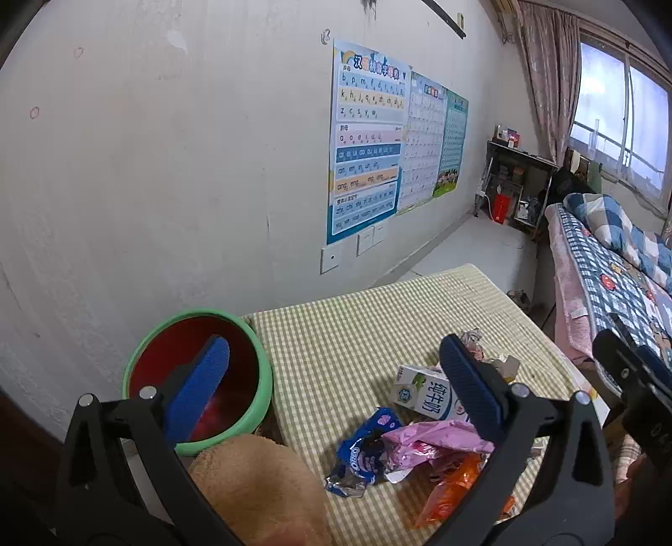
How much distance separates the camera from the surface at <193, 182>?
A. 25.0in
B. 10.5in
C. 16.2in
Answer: C
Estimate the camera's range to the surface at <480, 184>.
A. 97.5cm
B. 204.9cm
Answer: B
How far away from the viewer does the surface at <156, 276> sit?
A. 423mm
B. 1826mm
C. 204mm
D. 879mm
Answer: A
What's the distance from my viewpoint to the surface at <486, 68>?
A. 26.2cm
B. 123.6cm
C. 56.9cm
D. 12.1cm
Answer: B
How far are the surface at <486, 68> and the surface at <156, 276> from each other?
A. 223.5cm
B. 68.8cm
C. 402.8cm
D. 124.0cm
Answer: A
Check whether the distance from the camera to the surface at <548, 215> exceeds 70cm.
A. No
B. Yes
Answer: B
